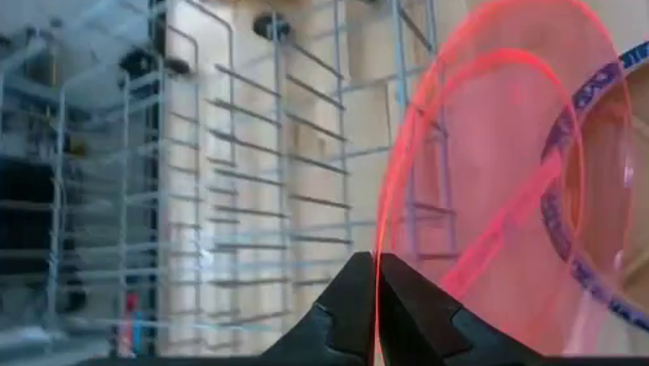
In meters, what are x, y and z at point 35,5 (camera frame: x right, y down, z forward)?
(-1.926, -1.179, 2.865)

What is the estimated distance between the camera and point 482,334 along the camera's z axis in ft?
0.206

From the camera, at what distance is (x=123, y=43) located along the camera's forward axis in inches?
25.62

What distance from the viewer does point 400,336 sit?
7.9 centimetres

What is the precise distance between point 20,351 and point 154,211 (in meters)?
1.772

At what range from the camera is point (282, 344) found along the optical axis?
0.060 m

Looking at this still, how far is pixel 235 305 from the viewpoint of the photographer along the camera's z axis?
50.1 cm

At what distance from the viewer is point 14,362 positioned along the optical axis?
5.889 feet

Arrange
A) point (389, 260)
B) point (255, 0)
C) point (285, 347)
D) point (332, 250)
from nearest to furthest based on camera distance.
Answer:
point (285, 347)
point (389, 260)
point (332, 250)
point (255, 0)

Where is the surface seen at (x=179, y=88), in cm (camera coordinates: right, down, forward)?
(-21.0, -13.6, 61.4)

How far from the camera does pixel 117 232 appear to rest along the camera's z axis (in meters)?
0.644

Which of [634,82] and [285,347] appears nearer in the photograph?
[285,347]

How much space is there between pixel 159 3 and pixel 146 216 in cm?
33.0

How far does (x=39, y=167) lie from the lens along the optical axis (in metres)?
2.353

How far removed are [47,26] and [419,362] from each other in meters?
3.399

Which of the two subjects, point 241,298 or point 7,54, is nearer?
point 241,298

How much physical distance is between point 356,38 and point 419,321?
17.10 inches

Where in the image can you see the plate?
[508, 167]
